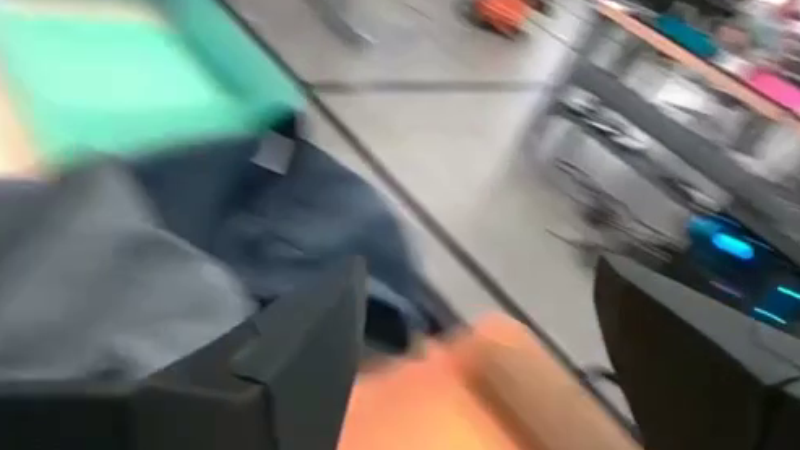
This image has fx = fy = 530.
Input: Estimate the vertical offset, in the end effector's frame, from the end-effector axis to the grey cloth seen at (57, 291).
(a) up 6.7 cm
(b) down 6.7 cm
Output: (b) down 6.7 cm
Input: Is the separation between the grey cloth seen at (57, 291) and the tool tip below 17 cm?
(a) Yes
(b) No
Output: (b) No
